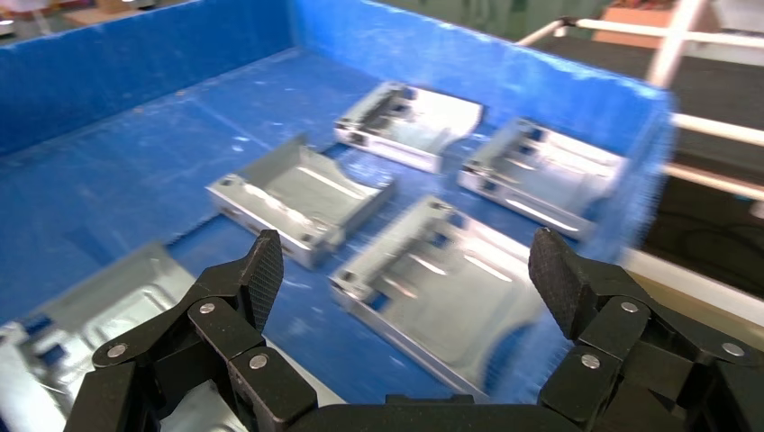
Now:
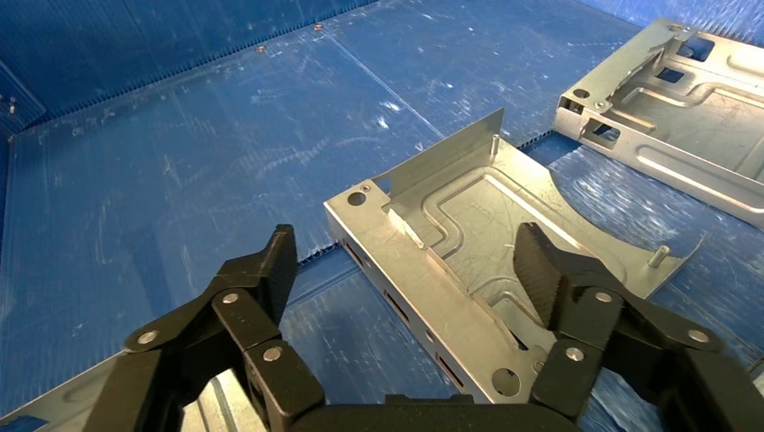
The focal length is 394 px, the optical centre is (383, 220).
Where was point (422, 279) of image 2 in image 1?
[265, 210]
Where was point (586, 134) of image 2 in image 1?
[353, 141]
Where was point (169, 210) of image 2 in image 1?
[96, 214]
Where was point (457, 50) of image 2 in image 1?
[281, 103]
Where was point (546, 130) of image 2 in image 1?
[335, 143]
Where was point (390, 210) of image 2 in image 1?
[248, 185]
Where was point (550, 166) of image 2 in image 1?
[336, 159]
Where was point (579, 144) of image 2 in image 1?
[351, 147]
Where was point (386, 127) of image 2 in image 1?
[239, 150]
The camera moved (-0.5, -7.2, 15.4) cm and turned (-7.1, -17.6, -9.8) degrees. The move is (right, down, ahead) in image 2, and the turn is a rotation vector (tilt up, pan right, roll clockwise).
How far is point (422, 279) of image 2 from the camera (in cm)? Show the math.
Match in image 1: (265, 210)
Lens distortion: small
Without the rotation = (265, 210) rotated by (7.1, 17.6, 9.8) degrees = (396, 153)
Disparity in y = 153 - 279 = -126 px
Pixels from centre = 153 - 220 = -67 px
Depth = (focal length * move down - pixels from centre * move ahead) / disparity = (394 * (-7.2) - (-67) * 15.4) / (-126) = (-2836.8 - (-1031.8)) / (-126) = -1805 / (-126) = 14.3 cm
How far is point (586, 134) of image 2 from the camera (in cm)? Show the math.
Match in image 1: (353, 141)
Lens distortion: small
Without the rotation = (353, 141) rotated by (7.1, 17.6, 9.8) degrees = (496, 92)
Disparity in x = 496 - 586 = -90 px
Pixels from centre = 496 - 383 = 113 px
Depth = (focal length * move right - pixels from centre * move ahead) / disparity = (394 * (-0.5) - 113 * 15.4) / (-90) = (-197 - 1740.2) / (-90) = -1937.2 / (-90) = 21.5 cm
